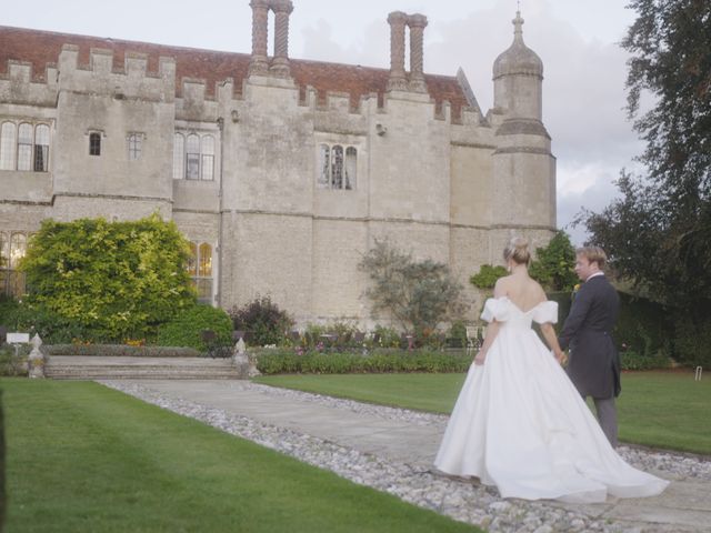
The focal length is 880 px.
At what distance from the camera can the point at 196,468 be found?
19.6ft

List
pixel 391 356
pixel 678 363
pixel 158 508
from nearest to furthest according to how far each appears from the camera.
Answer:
pixel 158 508, pixel 391 356, pixel 678 363

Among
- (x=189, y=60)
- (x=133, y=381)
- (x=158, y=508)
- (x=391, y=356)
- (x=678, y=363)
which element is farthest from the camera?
(x=189, y=60)

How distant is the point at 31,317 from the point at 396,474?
744 inches

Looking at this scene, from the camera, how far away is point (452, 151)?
98.0ft

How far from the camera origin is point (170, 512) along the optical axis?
15.1 feet

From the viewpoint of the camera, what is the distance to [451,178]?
29828 millimetres

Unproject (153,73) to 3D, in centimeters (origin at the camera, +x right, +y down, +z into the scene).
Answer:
(-594, -568, 2608)

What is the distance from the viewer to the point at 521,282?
6.02 metres

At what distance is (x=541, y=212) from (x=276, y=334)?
401 inches

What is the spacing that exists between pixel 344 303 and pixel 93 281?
8.11 meters

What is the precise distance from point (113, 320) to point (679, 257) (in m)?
14.6

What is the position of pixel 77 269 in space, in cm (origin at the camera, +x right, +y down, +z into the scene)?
(-752, 8, 2392)

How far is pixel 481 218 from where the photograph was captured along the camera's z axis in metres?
30.0

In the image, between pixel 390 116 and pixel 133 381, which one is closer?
pixel 133 381

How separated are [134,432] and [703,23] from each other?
15168 millimetres

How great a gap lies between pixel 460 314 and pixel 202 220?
8702 mm

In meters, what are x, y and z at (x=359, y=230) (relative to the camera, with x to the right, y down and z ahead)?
(0.13, -1.17, 28.70)

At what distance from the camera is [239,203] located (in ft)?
88.8

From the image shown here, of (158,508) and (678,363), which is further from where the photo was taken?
(678,363)

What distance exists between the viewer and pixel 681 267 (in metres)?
20.5

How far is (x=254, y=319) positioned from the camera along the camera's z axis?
25.2 m
